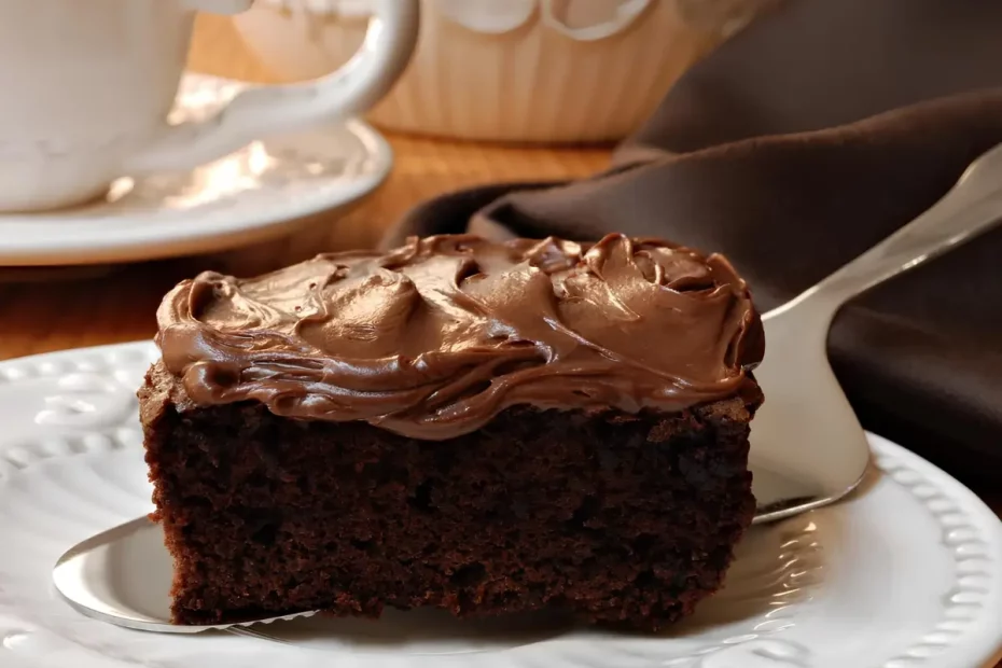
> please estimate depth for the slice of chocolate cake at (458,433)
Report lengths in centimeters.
23.5 centimeters.
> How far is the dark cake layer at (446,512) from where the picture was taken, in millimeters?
245 millimeters.
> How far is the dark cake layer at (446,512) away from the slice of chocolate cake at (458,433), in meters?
0.016 meters.
